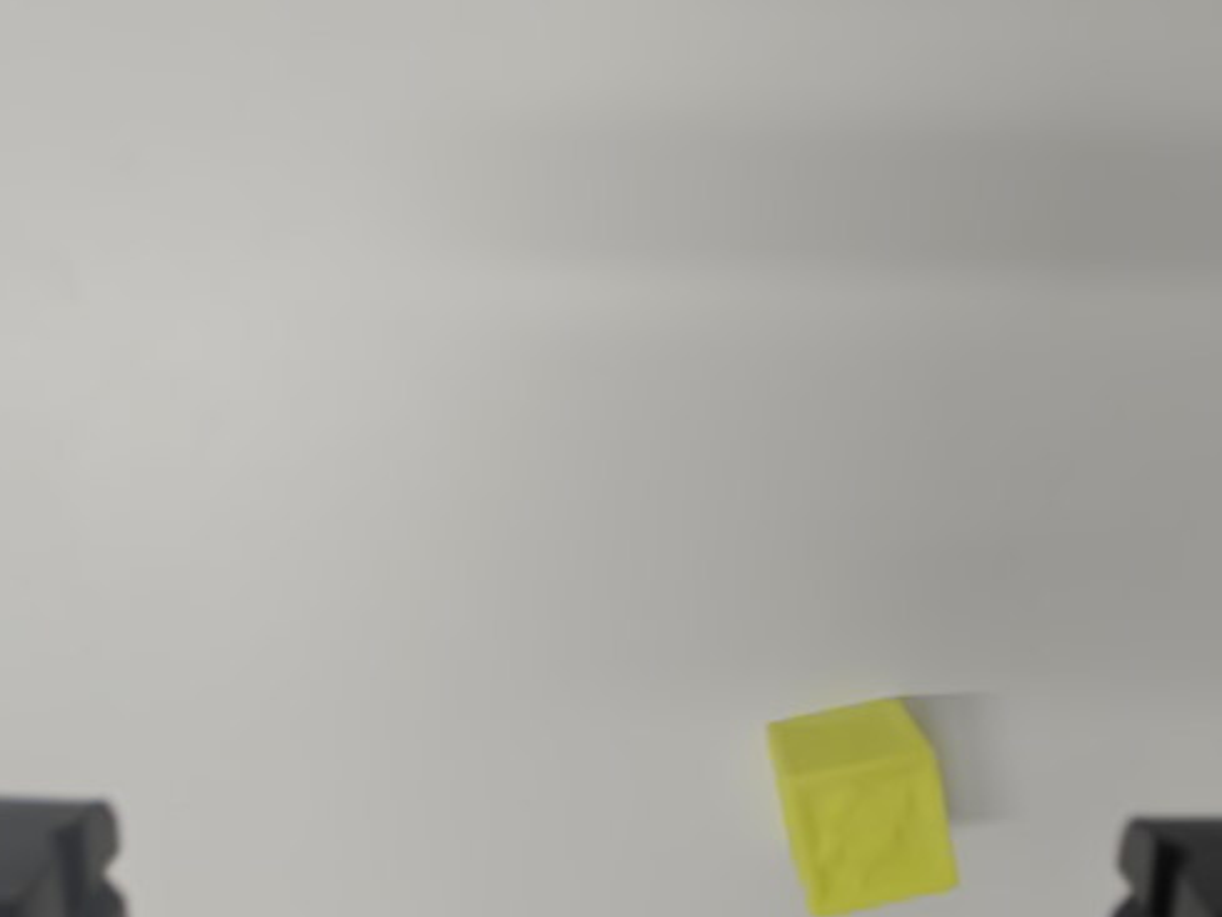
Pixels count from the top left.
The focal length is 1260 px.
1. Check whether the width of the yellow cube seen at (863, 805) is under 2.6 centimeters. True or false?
False.
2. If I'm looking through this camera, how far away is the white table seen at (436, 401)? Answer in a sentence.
The range from the camera to the white table seen at (436, 401) is 46.8 centimeters.
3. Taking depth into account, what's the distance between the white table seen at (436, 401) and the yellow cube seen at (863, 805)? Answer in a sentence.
The distance of the white table seen at (436, 401) from the yellow cube seen at (863, 805) is about 21.3 centimeters.
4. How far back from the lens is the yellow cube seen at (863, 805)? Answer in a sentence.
The range from the camera to the yellow cube seen at (863, 805) is 45.0 centimeters.
